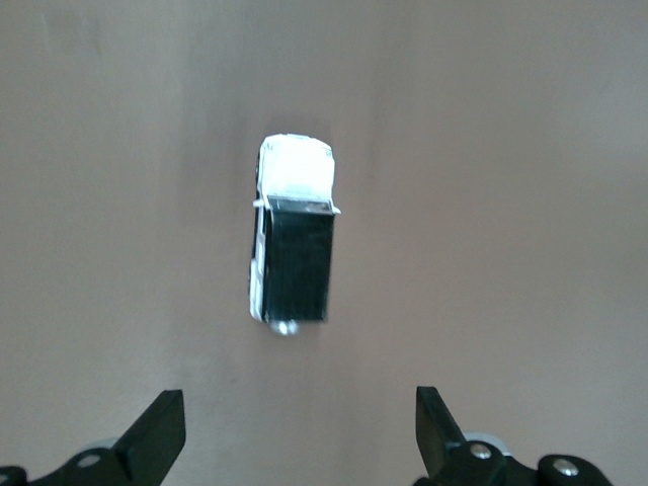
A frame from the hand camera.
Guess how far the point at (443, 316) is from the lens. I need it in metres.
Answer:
approximately 0.325 m
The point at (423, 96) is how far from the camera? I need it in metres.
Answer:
approximately 0.301 m
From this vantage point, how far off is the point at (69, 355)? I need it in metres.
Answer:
approximately 0.257 m
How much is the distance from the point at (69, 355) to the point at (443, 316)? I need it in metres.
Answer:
approximately 0.276 m
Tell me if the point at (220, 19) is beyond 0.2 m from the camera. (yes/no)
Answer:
yes
